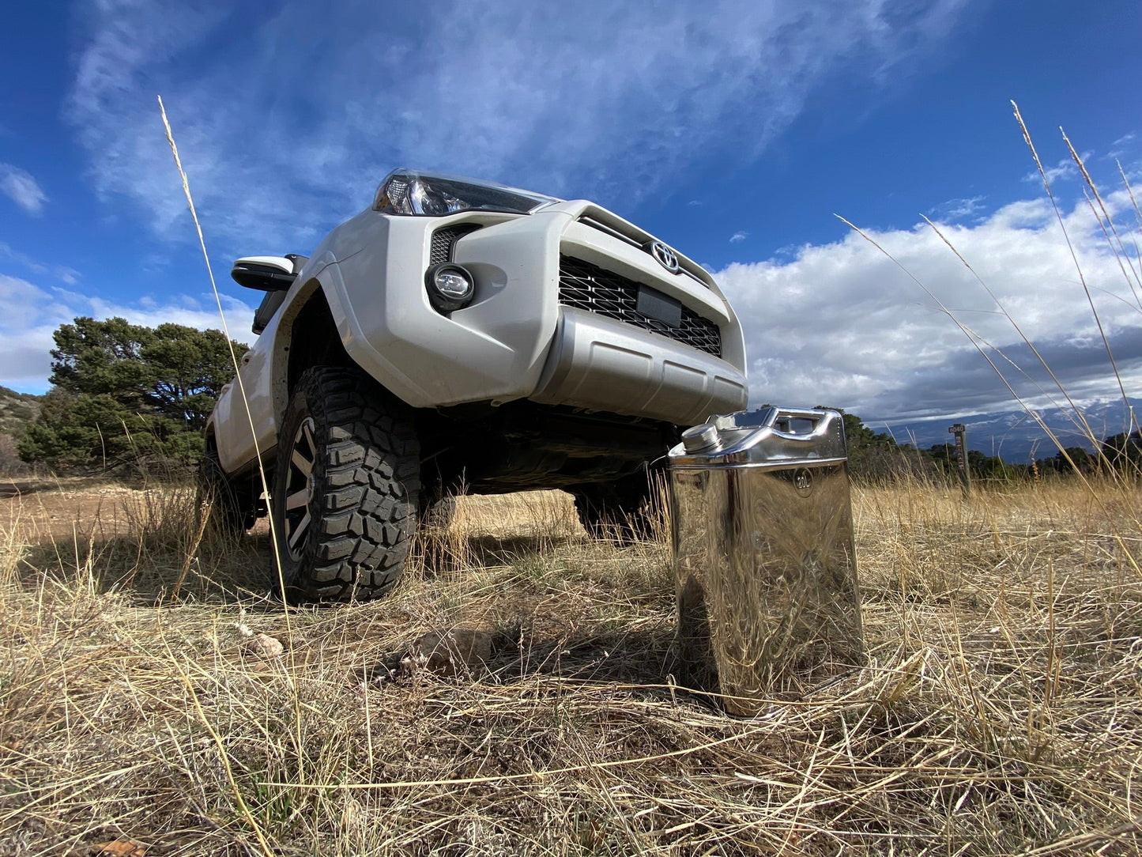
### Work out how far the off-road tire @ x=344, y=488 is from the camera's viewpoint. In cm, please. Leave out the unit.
245

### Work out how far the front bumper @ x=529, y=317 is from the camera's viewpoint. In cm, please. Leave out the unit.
232

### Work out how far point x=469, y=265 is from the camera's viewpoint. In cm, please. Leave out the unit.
247

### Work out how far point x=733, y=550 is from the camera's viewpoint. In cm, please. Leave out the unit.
158

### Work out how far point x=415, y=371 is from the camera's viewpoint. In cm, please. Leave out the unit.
248

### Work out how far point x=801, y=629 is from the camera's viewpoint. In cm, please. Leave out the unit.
160

